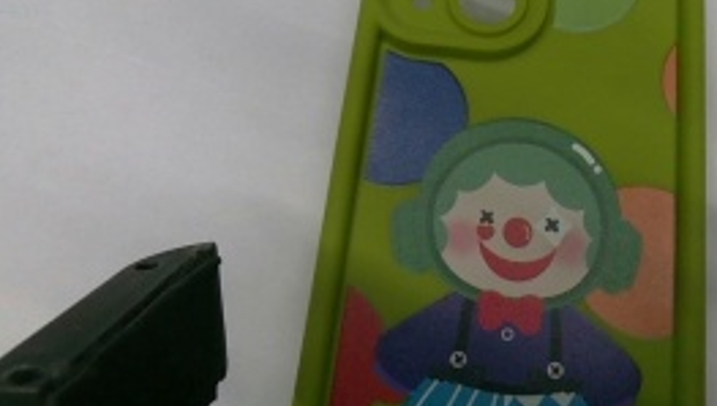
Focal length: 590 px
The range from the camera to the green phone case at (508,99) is 12.7 centimeters.
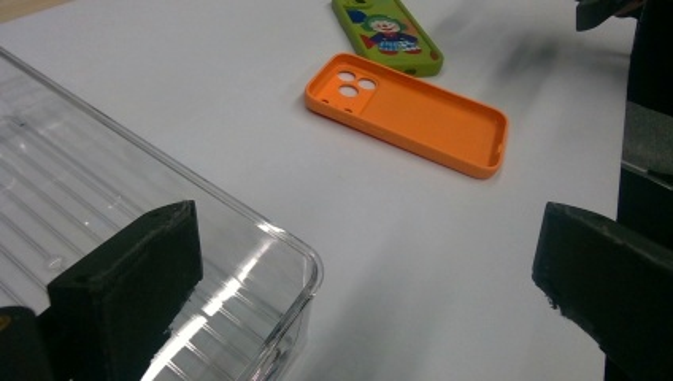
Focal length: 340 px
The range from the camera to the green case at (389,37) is 32.6 centimeters.
